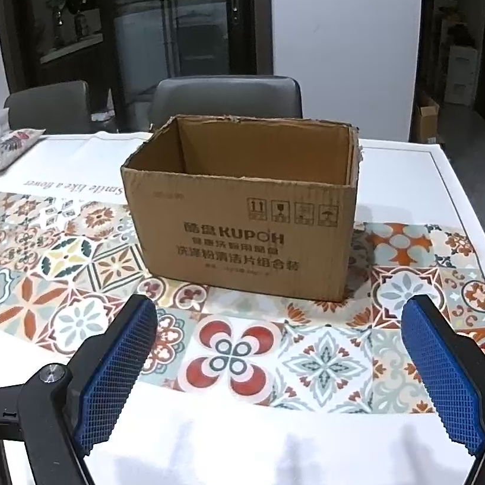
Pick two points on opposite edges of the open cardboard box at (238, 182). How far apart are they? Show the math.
Actual span: about 20.9 cm
Opposite edges: (229, 288), (245, 116)
Span in pixels = sqrt((245 - 229)^2 + (288 - 116)^2) = 173 px
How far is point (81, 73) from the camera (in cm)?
229.5
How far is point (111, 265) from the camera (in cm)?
44.5
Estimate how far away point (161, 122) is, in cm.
85.6
